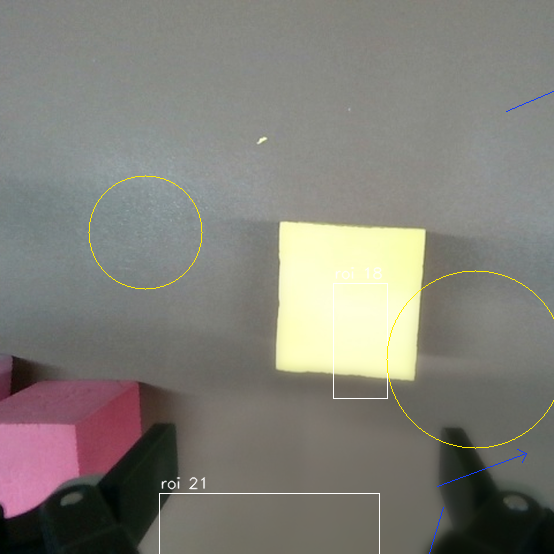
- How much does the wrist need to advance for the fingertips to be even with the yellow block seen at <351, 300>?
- About 2.6 centimeters
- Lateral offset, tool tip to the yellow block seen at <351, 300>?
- Right 1.6 centimeters
